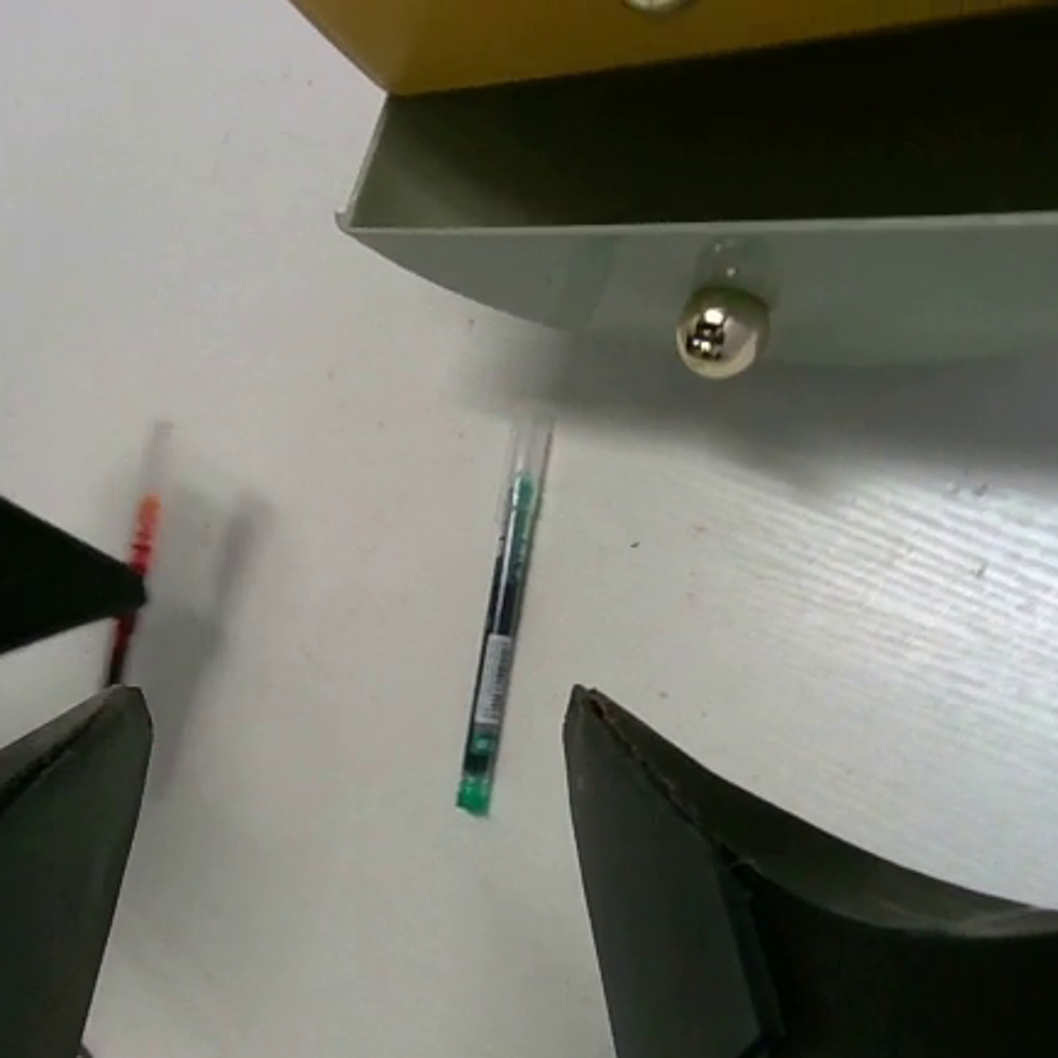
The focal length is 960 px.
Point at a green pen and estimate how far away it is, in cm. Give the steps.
Position in the image: (533, 438)
Edges: (469, 810), (534, 422)
Apparent size = √((534 - 469)² + (810 - 422)²) = 393 px
Physical size ≈ 13.7 cm
Distance = focal length × physical size / apparent size = 960 × 13.7 / 393 = 33.5 cm
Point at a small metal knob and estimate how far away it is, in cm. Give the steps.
Position in the image: (724, 328)
Edges: (678, 333), (768, 333)
Apparent size = 768 - 678 = 90 px
Physical size ≈ 2.2 cm
Distance = focal length × physical size / apparent size = 960 × 2.2 / 90 = 23.5 cm
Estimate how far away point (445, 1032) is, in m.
0.310
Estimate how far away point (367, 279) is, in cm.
41.1
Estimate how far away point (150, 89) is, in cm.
55.7
